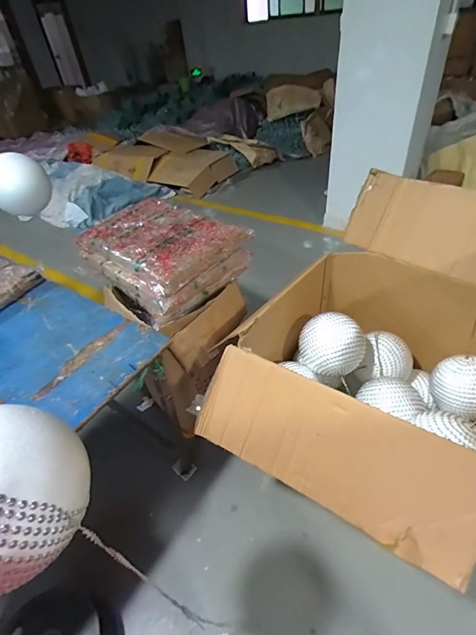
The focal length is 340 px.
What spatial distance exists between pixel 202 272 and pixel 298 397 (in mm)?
486

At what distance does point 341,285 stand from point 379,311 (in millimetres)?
167

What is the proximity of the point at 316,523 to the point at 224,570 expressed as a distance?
356 mm

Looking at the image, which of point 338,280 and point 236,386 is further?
point 338,280

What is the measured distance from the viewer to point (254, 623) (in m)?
1.061

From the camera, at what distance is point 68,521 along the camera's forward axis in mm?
389

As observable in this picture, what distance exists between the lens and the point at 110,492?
1.371 metres

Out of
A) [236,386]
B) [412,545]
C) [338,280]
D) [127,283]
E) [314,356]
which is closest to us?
[412,545]

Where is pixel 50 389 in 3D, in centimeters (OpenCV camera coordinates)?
(-50.2, 19.4, 91.9)

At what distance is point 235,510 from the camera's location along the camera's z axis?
4.268 feet

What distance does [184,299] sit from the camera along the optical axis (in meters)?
1.082

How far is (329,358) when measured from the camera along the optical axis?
1026 millimetres

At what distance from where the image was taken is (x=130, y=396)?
66.45 inches

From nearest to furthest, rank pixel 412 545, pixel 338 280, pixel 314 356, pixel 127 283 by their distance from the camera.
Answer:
pixel 412 545, pixel 314 356, pixel 127 283, pixel 338 280

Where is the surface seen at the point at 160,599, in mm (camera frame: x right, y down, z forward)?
(-255, 929, 1133)

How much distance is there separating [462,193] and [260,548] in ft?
4.402

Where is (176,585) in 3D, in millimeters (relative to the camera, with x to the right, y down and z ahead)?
(-205, 886, 1135)

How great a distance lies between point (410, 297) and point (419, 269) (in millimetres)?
111

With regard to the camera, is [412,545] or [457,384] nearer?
[412,545]

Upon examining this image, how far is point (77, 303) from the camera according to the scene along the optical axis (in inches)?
47.81

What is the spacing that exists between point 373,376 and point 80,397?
88.5cm

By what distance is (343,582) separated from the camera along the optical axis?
3.556ft

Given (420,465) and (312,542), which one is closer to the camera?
(420,465)
